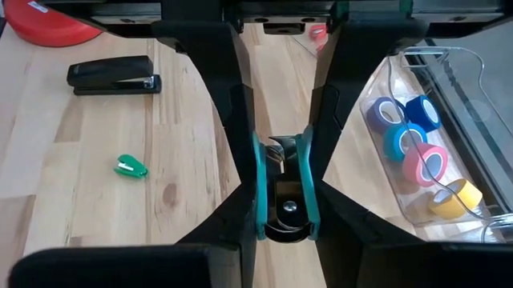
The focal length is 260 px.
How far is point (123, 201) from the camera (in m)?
0.329
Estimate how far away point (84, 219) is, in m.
0.312
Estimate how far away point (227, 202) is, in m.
0.083
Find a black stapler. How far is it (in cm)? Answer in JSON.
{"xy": [111, 76], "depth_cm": 37.0}
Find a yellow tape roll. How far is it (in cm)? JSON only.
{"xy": [444, 204], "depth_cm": 34.7}
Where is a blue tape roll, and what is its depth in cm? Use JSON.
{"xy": [397, 141], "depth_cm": 39.0}
